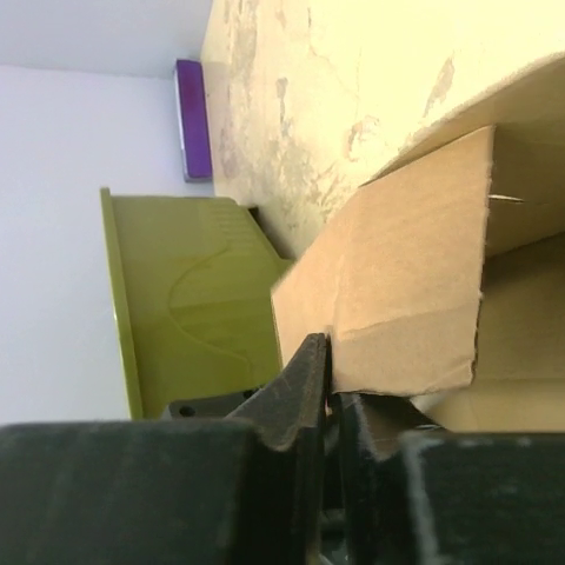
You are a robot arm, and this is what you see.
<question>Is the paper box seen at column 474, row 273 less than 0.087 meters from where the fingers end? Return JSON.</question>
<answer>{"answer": true}</answer>
